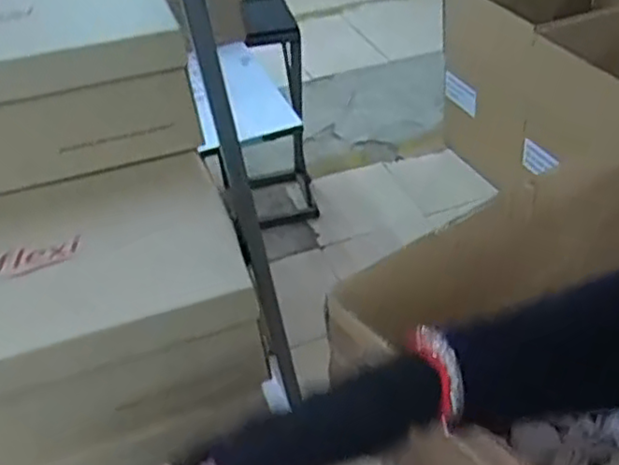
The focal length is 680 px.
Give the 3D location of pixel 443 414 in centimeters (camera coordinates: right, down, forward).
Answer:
(7.4, 10.0, 36.0)

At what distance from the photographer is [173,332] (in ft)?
2.02

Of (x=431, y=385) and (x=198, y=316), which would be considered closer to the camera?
(x=431, y=385)

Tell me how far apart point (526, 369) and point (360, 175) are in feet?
7.50

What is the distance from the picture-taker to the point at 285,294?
2.25m

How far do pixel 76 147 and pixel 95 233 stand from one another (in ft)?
0.34

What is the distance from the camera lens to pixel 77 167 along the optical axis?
0.79 meters

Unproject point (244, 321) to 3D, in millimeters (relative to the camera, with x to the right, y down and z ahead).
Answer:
(-59, 82, 626)

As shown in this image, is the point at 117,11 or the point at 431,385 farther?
the point at 117,11

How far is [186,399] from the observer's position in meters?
0.65

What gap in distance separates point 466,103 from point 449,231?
2.09m

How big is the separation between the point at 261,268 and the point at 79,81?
2.118 ft

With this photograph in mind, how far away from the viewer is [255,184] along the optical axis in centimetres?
274.6

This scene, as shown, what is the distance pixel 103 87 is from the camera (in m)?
0.74

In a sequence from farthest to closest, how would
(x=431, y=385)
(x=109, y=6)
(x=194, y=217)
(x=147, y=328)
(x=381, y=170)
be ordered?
(x=381, y=170)
(x=109, y=6)
(x=194, y=217)
(x=147, y=328)
(x=431, y=385)

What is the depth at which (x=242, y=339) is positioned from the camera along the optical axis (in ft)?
2.09

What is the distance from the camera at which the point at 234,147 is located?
3.853 ft

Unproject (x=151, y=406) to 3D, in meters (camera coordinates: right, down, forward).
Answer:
(-0.148, 0.164, 0.641)

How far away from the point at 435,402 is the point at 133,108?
0.52 m

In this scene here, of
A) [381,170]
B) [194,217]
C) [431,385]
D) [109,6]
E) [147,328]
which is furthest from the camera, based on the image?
[381,170]

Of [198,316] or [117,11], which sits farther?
[117,11]

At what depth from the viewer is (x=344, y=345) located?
25.87 inches

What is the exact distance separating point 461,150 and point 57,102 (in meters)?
2.25
